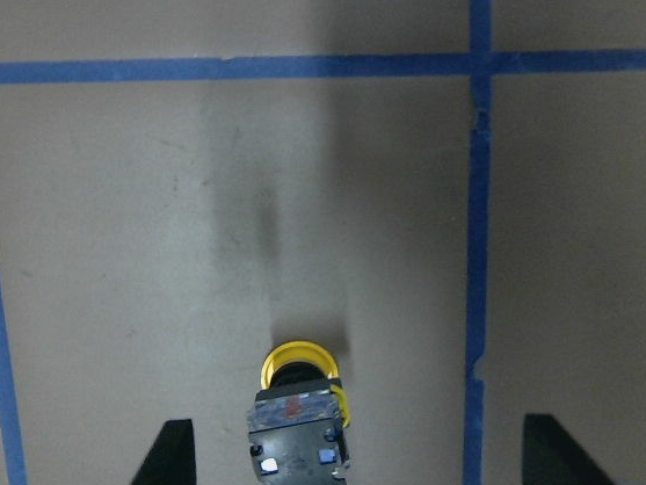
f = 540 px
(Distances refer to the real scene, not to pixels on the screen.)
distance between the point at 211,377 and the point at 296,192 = 104 mm
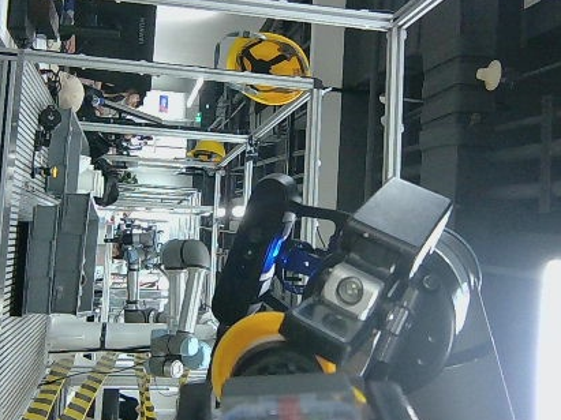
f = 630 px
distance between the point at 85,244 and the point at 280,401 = 2049 mm
